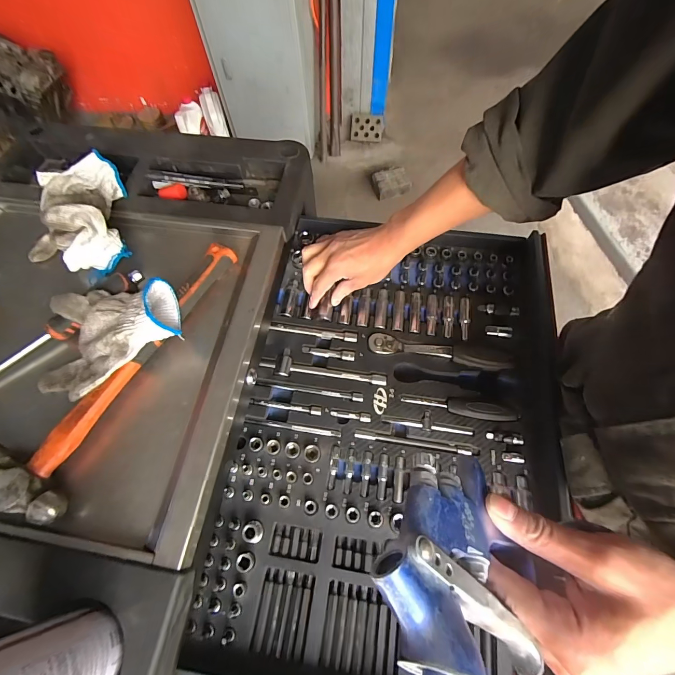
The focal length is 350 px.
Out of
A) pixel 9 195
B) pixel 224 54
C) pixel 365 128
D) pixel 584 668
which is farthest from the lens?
pixel 365 128

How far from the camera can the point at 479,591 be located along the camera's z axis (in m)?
0.178

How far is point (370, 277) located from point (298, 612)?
38.8 cm

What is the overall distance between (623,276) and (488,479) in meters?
1.614

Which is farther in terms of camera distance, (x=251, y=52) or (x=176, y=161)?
(x=251, y=52)

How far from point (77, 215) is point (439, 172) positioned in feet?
5.632

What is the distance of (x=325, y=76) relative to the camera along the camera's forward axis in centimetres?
166.8

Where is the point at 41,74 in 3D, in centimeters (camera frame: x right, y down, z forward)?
(-130.7, -116.0, 154.5)

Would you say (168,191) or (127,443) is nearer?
(127,443)

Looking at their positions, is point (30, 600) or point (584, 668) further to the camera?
point (30, 600)

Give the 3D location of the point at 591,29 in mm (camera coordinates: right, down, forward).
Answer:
(188, -229, 262)

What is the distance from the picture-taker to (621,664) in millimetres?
168

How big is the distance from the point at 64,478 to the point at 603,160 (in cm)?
55.0

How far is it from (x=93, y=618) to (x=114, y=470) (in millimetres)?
120

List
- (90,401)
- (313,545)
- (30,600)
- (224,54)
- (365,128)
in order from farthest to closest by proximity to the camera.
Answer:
(365,128), (224,54), (313,545), (90,401), (30,600)

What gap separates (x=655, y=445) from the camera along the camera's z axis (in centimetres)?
21.0

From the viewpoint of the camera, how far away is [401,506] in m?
0.408

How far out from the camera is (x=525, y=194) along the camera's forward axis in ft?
1.102

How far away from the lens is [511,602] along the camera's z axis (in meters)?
0.192

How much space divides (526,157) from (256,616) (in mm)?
523

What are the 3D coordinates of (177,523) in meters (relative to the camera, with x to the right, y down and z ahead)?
(-0.141, 0.163, 0.309)

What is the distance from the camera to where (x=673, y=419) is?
0.652 feet

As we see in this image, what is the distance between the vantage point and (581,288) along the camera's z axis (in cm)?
149.1
